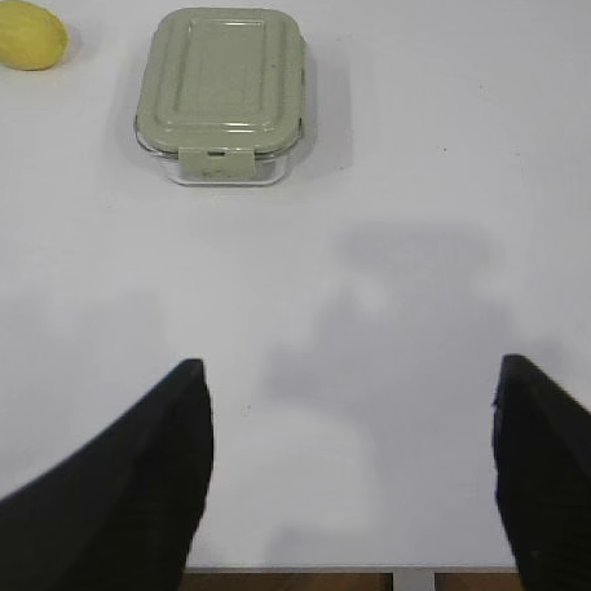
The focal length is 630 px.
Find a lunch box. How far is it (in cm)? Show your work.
Location: (219, 96)
Edge pixels: (140, 96), (305, 96)
Apparent size = 305 − 140 = 165 px
True size ≈ 10.8 cm
Distance = focal length × true size ÷ apparent size = 630 × 10.8 ÷ 165 = 41.2 cm
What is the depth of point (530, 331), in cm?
40.0
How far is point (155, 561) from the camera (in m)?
0.09
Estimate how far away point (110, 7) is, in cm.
55.0
